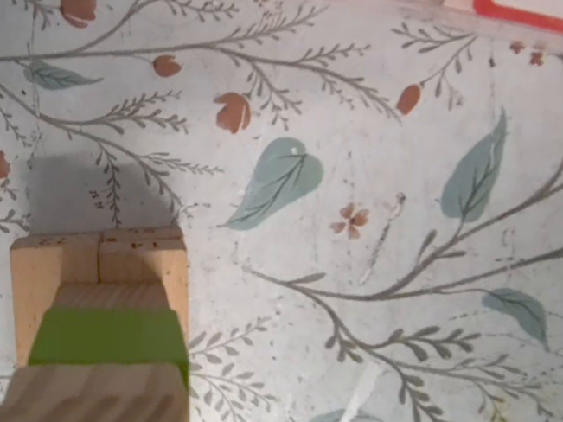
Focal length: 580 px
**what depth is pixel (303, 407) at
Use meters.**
0.208 meters

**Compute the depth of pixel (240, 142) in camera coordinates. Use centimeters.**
18.8 centimeters

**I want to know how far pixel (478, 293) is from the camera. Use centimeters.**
21.6 centimeters

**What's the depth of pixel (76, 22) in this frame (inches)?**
6.7 inches

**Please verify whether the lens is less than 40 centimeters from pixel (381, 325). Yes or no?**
Yes

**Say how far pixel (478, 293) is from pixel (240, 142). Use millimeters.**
89 millimeters

